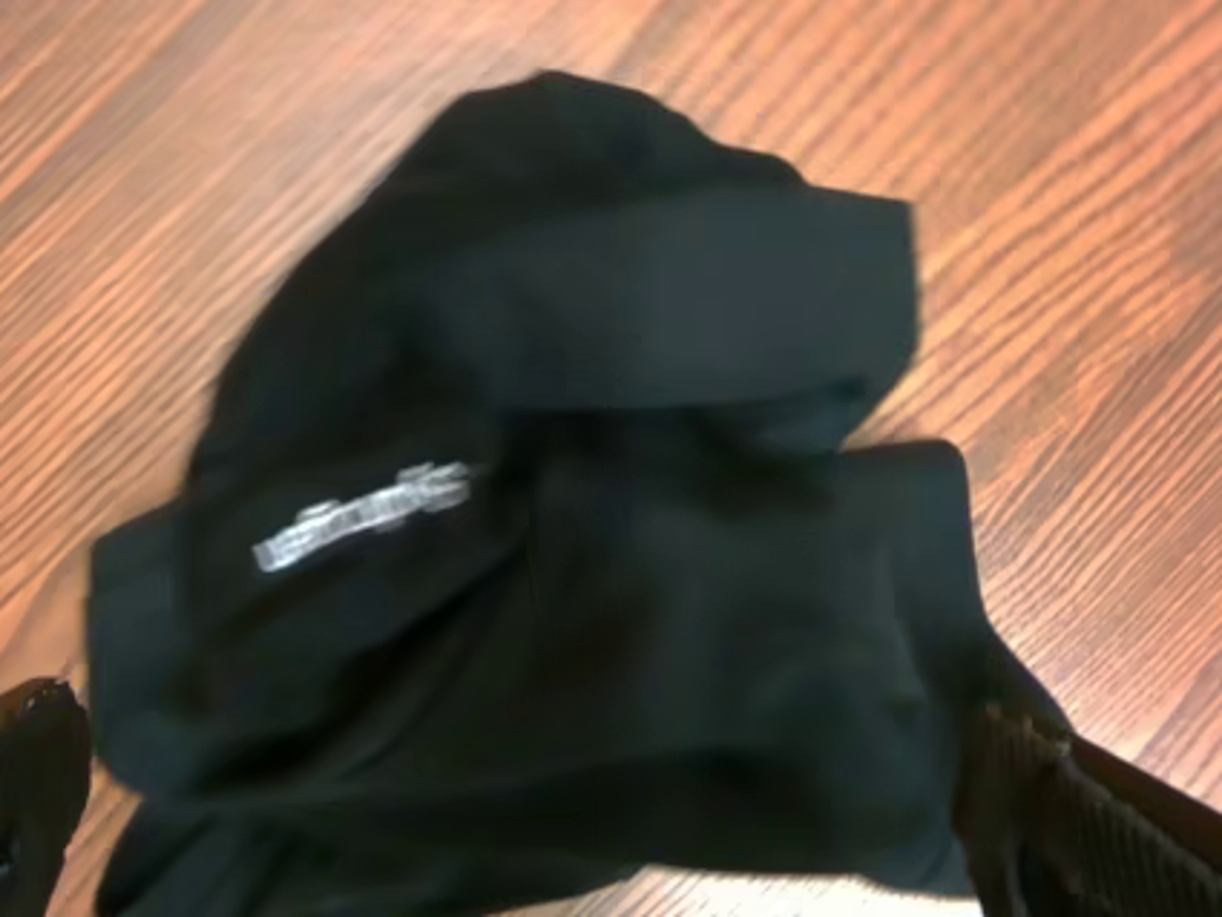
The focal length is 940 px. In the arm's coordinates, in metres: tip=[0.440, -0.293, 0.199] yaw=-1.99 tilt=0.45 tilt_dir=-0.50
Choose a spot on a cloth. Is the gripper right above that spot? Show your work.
Cloth: pixel (541, 633)
Spot straight below the gripper: (504, 547)
Gap right in the image ~ 0.009 m
Gap up in the image ~ -0.020 m
Image right, in the arm's axes = (cos(yaw), sin(yaw)) = (cos(-1.99), sin(-1.99)) = (-0.407, -0.913)
Image up, in the arm's axes = (-sin(yaw), cos(yaw)) = (0.913, -0.407)
Move = gap right * image right + gap up * image up = 0.009 * (-0.407, -0.913) + (-0.020) * (0.913, -0.407) = (-0.022, 0.000) m
New position = tip + move = (0.440, -0.293) + (-0.022, 0.000) = (0.418, -0.293) m
Length of the move = sqrt((-0.022)**2 + 0.000**2) = 0.022 m
Lined up (within 0.02 m)? 0.022 >= 0.02, so no
